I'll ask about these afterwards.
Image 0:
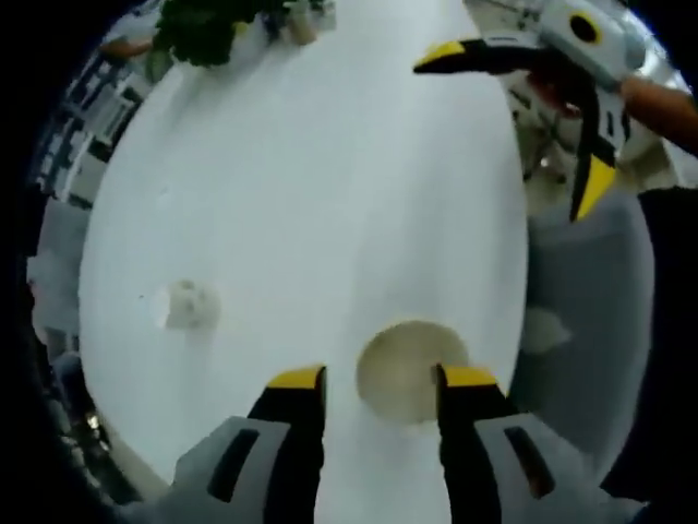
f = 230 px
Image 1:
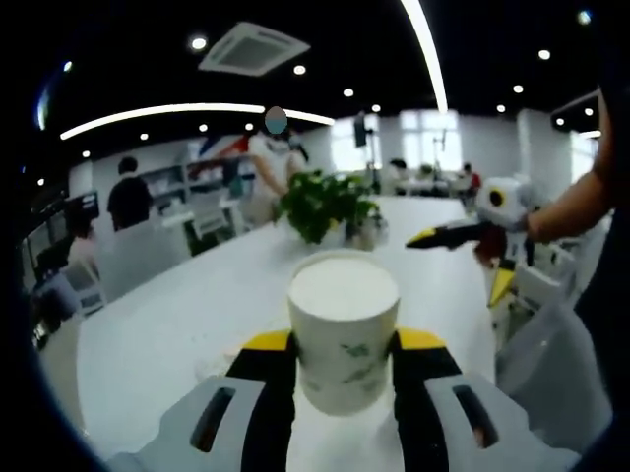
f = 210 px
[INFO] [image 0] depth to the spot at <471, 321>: 23.9 centimetres
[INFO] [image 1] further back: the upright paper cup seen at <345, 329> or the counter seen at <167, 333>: the counter
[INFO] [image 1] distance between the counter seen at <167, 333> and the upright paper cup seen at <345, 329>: 58.4 centimetres
